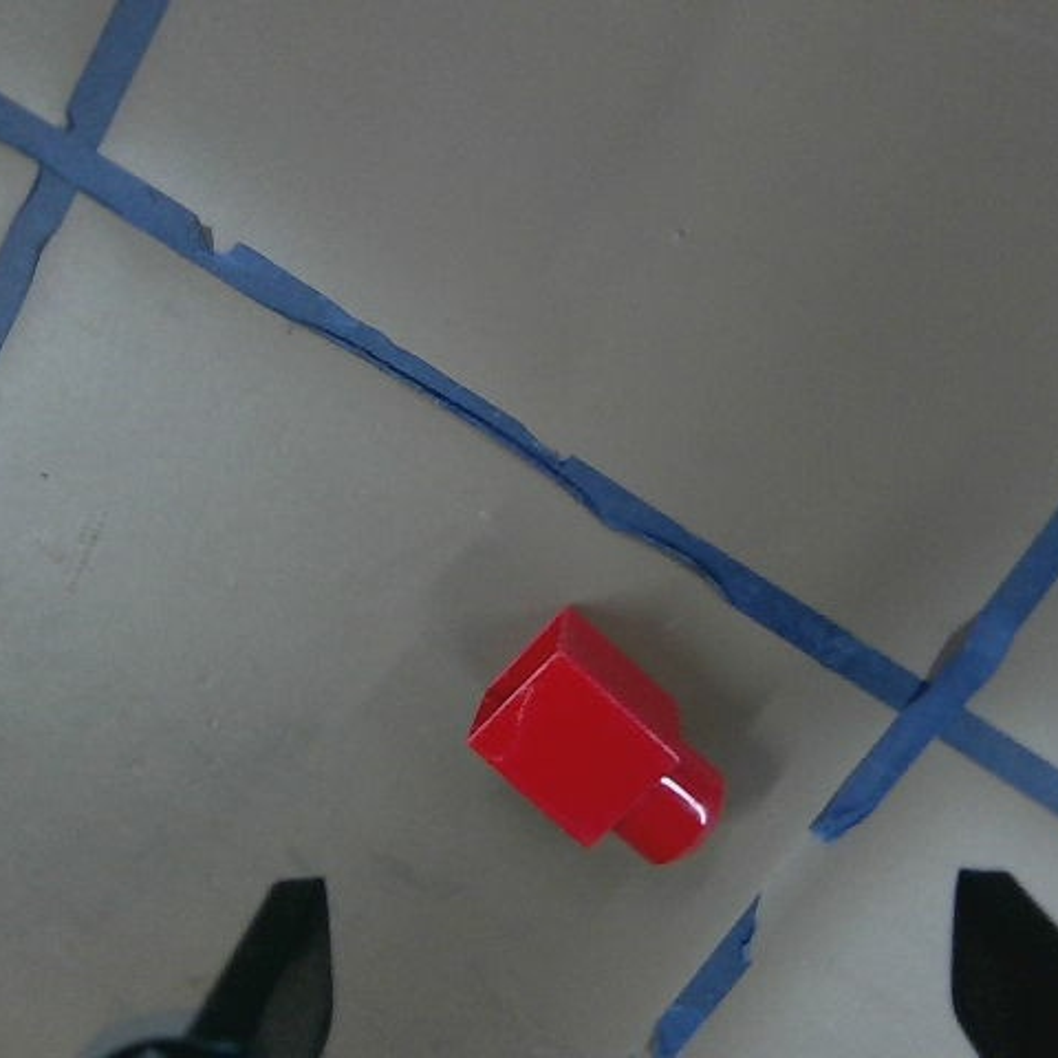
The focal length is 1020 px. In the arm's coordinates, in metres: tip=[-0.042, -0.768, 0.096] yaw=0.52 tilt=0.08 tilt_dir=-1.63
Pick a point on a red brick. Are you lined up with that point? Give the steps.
Red brick: at (596, 737)
Spot straight below the gripper: (629, 758)
Gap right in the image: about -0.007 m
Gap up in the image: about 0.005 m
Image right, in the arm's axes = (cos(yaw), sin(yaw)) = (cos(0.52), sin(0.52)) = (0.868, 0.497)
Image up, in the arm's axes = (-sin(yaw), cos(yaw)) = (-0.497, 0.868)
Move = gap right * image right + gap up * image up = -0.007 * (0.868, 0.497) + 0.005 * (-0.497, 0.868) = (-0.009, 0.001) m
Goal = tip + move = (-0.042, -0.768) + (-0.009, 0.001) = (-0.051, -0.767) m
Distance to move = sqrt((-0.009)^2 + 0.001^2) = 0.009 m
Lined up (within 0.02 m)? 0.009 < 0.02, so yes
